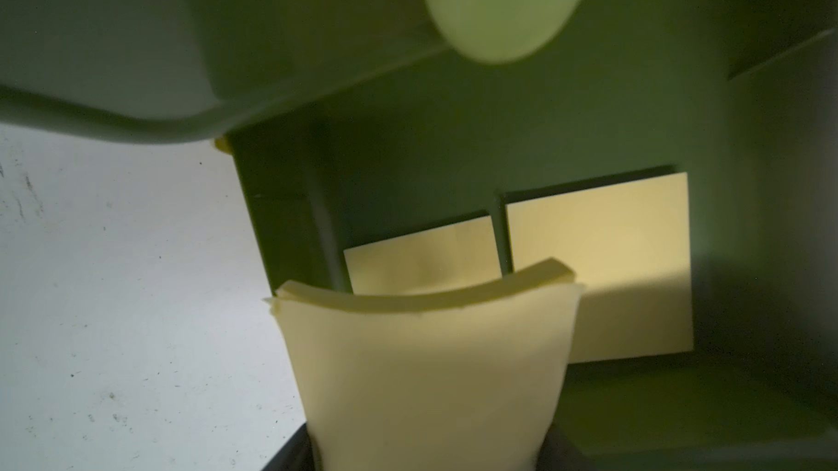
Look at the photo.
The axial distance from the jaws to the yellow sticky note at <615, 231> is eight centimetres.
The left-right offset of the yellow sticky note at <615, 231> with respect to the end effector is nine centimetres right.
